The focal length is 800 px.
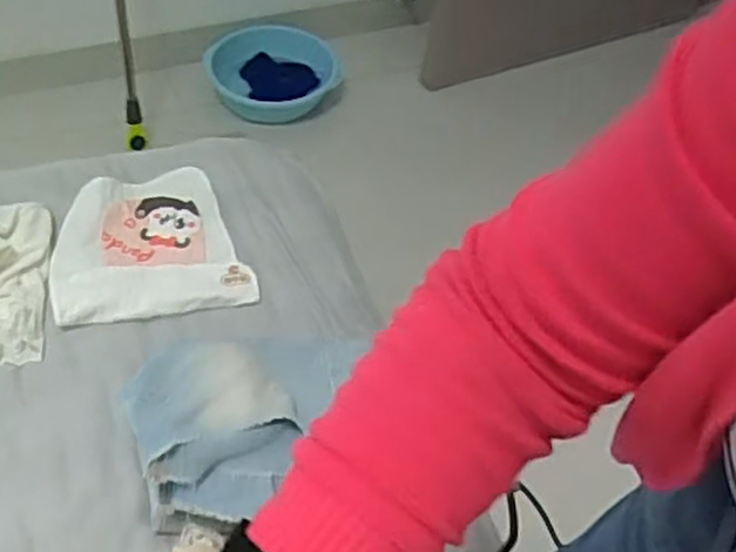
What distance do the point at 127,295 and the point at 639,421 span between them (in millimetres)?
611

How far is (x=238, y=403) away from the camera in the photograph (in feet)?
2.278

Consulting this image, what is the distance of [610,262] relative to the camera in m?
0.328

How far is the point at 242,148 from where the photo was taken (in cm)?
106.7

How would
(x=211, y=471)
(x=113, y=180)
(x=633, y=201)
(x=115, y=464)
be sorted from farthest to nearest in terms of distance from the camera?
1. (x=113, y=180)
2. (x=115, y=464)
3. (x=211, y=471)
4. (x=633, y=201)

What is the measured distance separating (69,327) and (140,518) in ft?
0.760

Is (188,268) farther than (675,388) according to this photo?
Yes

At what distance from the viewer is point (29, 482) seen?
2.380 ft

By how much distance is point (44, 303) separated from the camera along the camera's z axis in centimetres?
84.0

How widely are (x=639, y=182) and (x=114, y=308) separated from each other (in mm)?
652

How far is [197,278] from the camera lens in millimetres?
904

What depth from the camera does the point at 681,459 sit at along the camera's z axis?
359 millimetres

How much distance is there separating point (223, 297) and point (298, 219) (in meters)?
0.159

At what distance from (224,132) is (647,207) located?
5.734 ft

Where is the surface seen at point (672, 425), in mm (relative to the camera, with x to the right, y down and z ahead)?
(117, 60, 353)

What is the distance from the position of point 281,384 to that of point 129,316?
228 mm

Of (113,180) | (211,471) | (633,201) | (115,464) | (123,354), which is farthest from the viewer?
(113,180)

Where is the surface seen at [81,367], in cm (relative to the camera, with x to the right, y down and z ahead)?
(-30.9, 9.9, 82.1)

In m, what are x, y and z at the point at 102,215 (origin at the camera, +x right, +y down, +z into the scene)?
(-0.326, -0.075, 0.937)

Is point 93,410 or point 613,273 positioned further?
point 93,410

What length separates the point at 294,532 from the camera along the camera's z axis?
0.355 meters

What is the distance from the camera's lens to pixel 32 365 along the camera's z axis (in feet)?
2.628

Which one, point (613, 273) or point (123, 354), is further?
point (123, 354)
